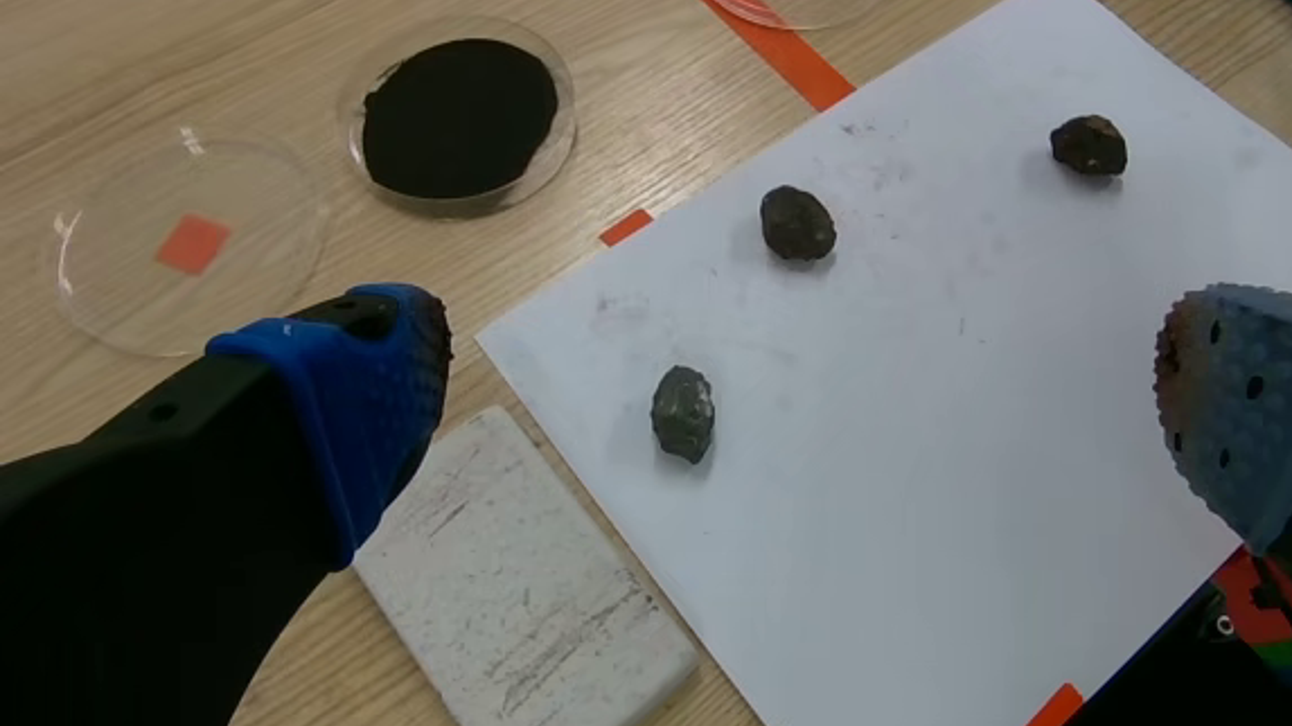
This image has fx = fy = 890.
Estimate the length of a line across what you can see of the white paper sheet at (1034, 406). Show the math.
Real size ≈ 21.2 cm
Edge pixels: (815, 119), (1184, 601)
Size in the image = sqrt((1184 - 815)^2 + (601 - 119)^2) = 607 px
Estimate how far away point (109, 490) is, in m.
0.064
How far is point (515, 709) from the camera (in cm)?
23.9
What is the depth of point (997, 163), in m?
0.343
